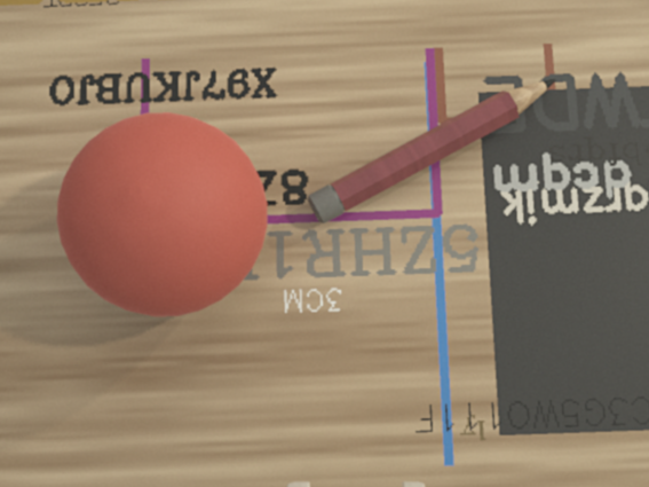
Between the ball at pixel (x=161, y=214) and the pencil at pixel (x=422, y=151), the one that comes first in depth is the ball.
Looking at the spot at pixel (x=500, y=244) and the spot at pixel (x=85, y=179), the one further back is the spot at pixel (x=500, y=244).
As the crow flies, the pencil at pixel (x=422, y=151) to the spot at pixel (x=500, y=244) is 38 millimeters.
The actual distance between the spot at pixel (x=73, y=25) and the ball at pixel (x=161, y=214) is close to 105 millimeters.
Relative to the camera, the spot at pixel (x=461, y=363) sits at a depth of 240 millimeters.
As the crow flies, the spot at pixel (x=175, y=454) to the spot at pixel (x=345, y=235) is 84 millimeters.
